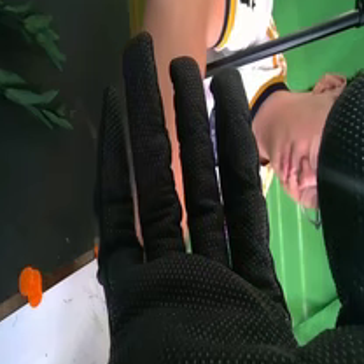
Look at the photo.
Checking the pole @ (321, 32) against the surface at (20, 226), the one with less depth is the surface at (20, 226).
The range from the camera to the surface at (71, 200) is 212 mm.
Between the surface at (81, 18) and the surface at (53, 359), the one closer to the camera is the surface at (53, 359).
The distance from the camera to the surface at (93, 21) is 264 mm.
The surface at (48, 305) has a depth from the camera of 182 mm.
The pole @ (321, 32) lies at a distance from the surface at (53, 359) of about 549 mm.
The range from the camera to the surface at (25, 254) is 167 mm.
